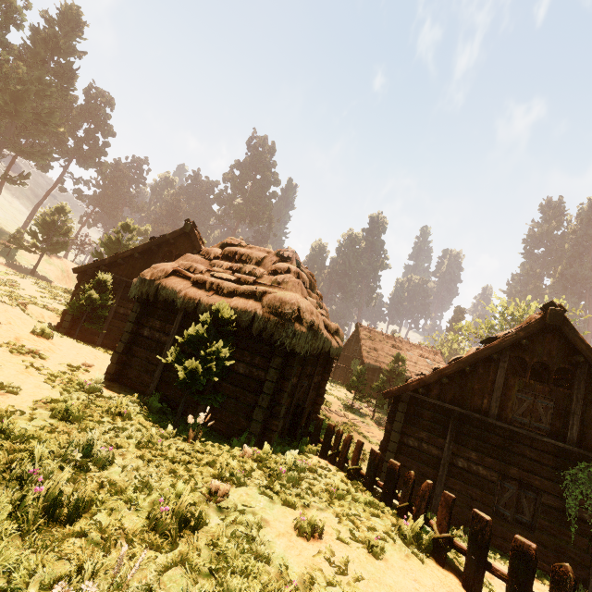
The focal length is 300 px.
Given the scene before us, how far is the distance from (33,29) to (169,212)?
1377 inches

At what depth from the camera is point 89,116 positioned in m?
52.4

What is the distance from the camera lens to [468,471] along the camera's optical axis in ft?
32.7

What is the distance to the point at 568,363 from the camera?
9.84m

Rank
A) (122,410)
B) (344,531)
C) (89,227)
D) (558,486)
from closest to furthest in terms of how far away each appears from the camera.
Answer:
(344,531)
(122,410)
(558,486)
(89,227)

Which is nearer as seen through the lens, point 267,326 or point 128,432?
point 128,432

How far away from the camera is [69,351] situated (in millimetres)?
11281

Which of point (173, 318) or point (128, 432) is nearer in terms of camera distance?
point (128, 432)

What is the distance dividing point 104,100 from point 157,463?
228 feet

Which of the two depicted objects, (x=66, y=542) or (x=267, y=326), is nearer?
(x=66, y=542)

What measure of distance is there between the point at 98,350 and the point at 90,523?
1199cm

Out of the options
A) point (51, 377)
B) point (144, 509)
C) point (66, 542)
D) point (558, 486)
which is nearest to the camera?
point (66, 542)

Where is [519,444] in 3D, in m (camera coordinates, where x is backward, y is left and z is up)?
(-9.57, -7.22, -4.80)

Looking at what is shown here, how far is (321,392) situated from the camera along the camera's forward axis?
13.7m

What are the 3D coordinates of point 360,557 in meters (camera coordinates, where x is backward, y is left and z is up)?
(-4.45, -0.97, -3.92)

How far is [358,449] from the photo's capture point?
7.50 meters

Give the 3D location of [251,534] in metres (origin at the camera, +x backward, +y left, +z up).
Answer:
(-4.03, 0.61, -3.24)

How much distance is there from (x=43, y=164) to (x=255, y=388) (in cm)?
5963

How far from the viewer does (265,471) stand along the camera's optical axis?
603cm

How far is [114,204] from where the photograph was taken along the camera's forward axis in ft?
210

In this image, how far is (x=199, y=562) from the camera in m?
3.38

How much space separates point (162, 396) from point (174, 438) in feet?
10.7

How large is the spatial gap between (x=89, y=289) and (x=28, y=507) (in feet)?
45.4
